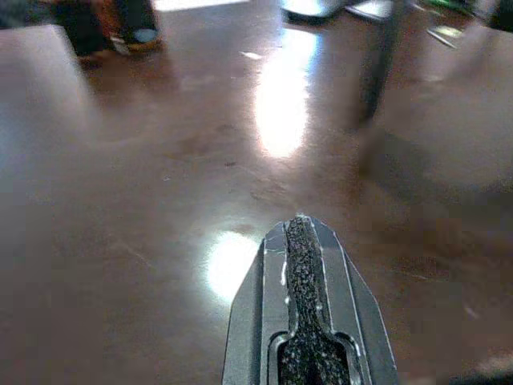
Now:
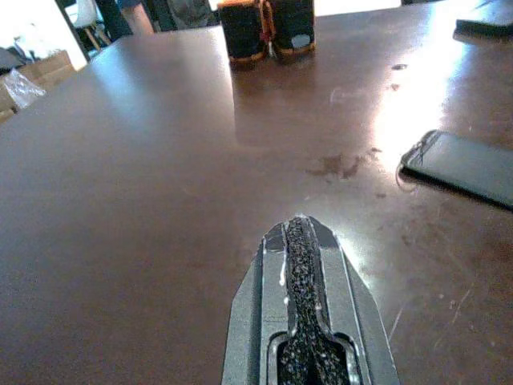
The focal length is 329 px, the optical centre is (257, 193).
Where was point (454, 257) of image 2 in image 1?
[291, 202]
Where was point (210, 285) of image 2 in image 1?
[76, 279]
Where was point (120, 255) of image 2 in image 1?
out of view
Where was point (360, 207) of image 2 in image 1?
[214, 178]
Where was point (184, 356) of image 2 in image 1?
[54, 352]
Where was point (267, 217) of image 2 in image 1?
[129, 204]
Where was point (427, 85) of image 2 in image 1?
[265, 67]
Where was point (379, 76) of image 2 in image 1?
[225, 63]
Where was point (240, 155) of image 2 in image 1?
[95, 151]
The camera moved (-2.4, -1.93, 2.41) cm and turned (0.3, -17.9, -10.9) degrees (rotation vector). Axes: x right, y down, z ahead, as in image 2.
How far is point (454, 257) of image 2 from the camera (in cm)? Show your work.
Same point in image 1: (291, 202)
Lens distortion: small
Corrected for the turn = (291, 202) rotated by (-0.3, 17.9, 10.9) degrees = (399, 222)
Shift in x = 399 - 454 = -55 px
Pixels from centre = 399 - 257 = 142 px
Depth = (focal length * move right - pixels from centre * move ahead) / shift = (329 * (-2.4) - 142 * 2.41) / (-55) = (-789.6 - 342.22) / (-55) = -1131.82 / (-55) = 20.6 cm
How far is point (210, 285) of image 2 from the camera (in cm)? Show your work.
Same point in image 1: (76, 279)
Lens distortion: small
Corrected for the turn = (76, 279) rotated by (-0.3, 17.9, 10.9) degrees = (182, 248)
Shift in y = 248 - 285 = -37 px
Pixels from centre = 248 - 193 = 55 px
Depth = (focal length * move down - pixels from centre * move ahead) / shift = (329 * (-1.93) - 55 * 2.41) / (-37) = (-634.97 - 132.55) / (-37) = -767.52 / (-37) = 20.7 cm
